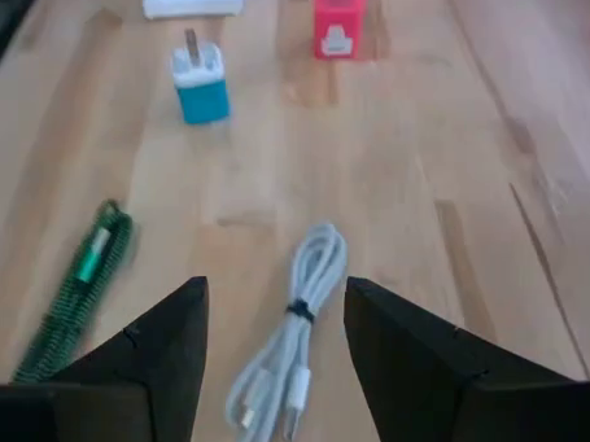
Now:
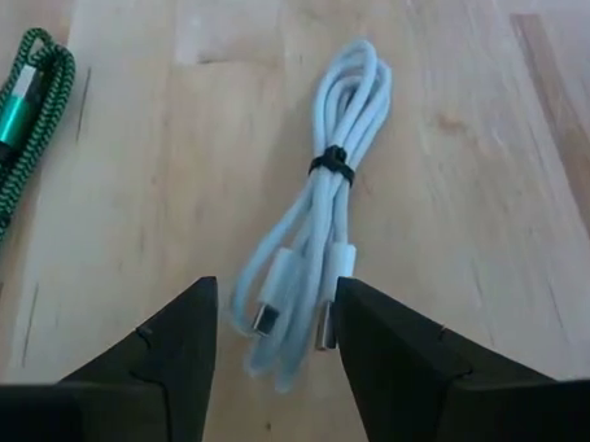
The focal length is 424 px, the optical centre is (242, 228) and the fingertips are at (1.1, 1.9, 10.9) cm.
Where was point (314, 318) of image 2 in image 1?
[279, 418]
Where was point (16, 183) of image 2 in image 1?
[87, 308]
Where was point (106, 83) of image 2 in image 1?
[152, 236]
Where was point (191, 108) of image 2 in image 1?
[210, 258]
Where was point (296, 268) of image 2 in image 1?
[269, 384]
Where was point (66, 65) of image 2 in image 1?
[127, 227]
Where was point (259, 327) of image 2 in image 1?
[243, 422]
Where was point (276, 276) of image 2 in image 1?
[256, 388]
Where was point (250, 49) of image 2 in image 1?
[253, 217]
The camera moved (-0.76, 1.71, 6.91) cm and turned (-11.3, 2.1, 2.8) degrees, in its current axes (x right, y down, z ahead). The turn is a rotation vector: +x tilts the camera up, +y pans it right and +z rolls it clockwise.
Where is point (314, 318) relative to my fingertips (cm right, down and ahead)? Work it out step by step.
In image 1: (279, 418)
Lens distortion: small
Corrected for the turn = (279, 418) rotated by (11.3, -2.1, -2.8) degrees = (268, 323)
Disparity in x = 268 - 314 = -46 px
Pixels from centre = 268 - 242 = 26 px
Depth = (focal length × move right - pixels from centre × move ahead) / disparity = (424 × (-0.76) - 26 × 6.91) / (-46) = (-322.24 - 179.66) / (-46) = -501.9 / (-46) = 10.9 cm
Right of the camera = (x - centre x) × depth / focal length = (314 - 242) × 10.9 / 424 = 1.9 cm
Down from the camera = (y - centre y) × depth / focal length = (318 - 228) × 10.9 / 424 = 2.3 cm
Offset = (right, down, depth) - fingertips = (1.9, 2.3, 10.9) - (1.1, 1.9, 10.9) = (0.8, 0.4, 0.0) cm
Between the fingers? yes
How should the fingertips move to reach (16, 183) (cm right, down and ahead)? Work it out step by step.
In image 1: (87, 308)
Lens distortion: small
Corrected for the turn = (87, 308) rotated by (11.3, -2.1, -2.8) degrees = (74, 232)
Disparity in x = 74 - 16 = 58 px
Pixels from centre = 74 - 242 = -168 px
Depth = (focal length × move right - pixels from centre × move ahead) / disparity = (424 × (-0.76) - (-168) × 6.91) / 58 = (-322.24 - (-1160.88)) / 58 = 838.64 / 58 = 14.5 cm
Right of the camera = (x - centre x) × depth / focal length = (16 - 242) × 14.5 / 424 = -7.7 cm
Down from the camera = (y - centre y) × depth / focal length = (183 - 228) × 14.5 / 424 = -1.5 cm
Offset = (right, down, depth) - fingertips = (-7.7, -1.5, 14.5) - (1.1, 1.9, 10.9) = (-8.8, -3.4, 3.6) cm
Between the fingers? no
